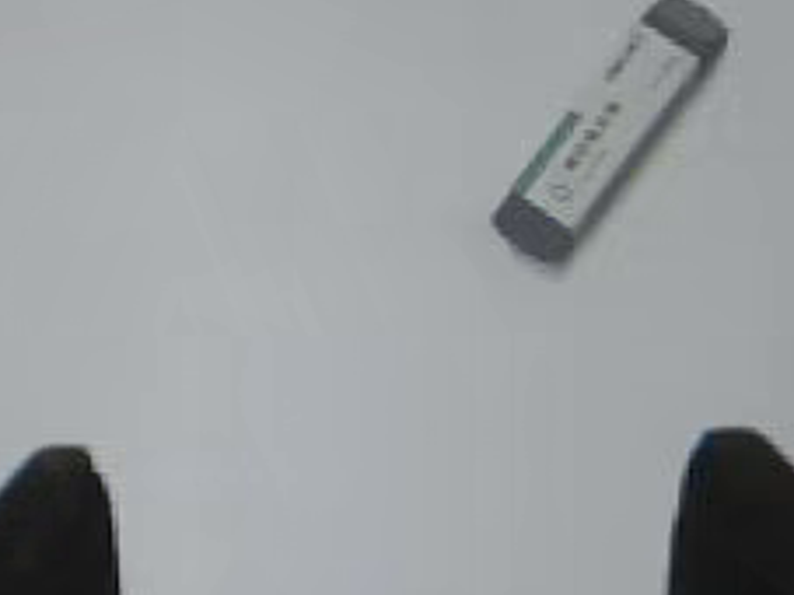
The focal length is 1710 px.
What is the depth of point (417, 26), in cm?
36.8
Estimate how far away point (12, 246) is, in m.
0.368
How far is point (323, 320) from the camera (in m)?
0.354
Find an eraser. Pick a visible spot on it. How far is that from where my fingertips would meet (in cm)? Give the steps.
Where the fingertips would meet: at (397, 575), depth ≈ 12.1 cm
Eraser: at (673, 43), depth ≈ 34.9 cm
Ahead = object depth - fingertip depth = 34.9 - 12.1 = 22.8 cm
Right of the fingertips ≈ 5.4 cm
Down from the fingertips ≈ -6.0 cm
Straight-line distance = √(ahead² + right² + down²) = √(22.8² + 5.4² + (-6.0)²) = 24.2 cm
